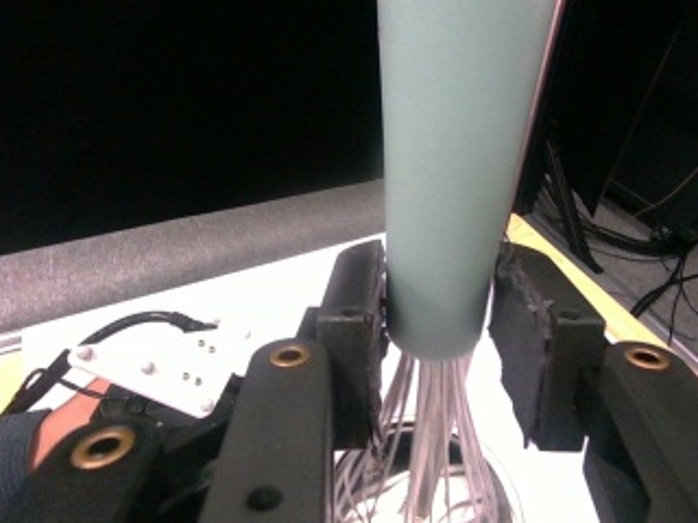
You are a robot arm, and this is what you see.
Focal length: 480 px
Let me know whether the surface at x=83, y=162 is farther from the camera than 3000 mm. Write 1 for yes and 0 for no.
0
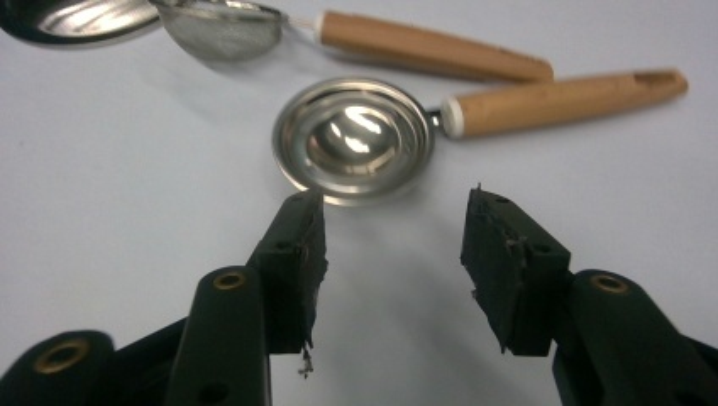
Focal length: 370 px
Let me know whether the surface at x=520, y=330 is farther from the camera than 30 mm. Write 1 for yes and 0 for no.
1
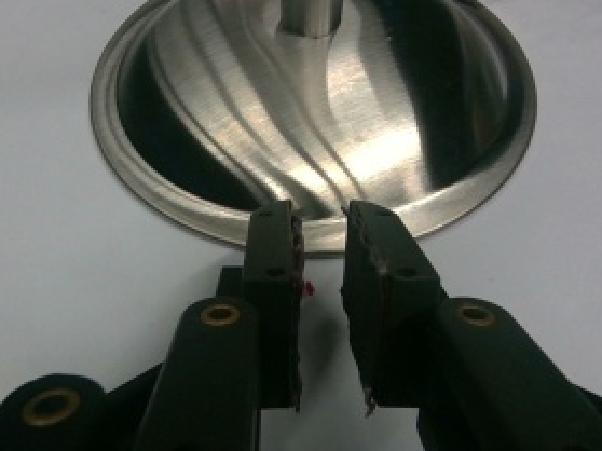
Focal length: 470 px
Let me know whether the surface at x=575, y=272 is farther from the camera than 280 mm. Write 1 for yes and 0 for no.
0
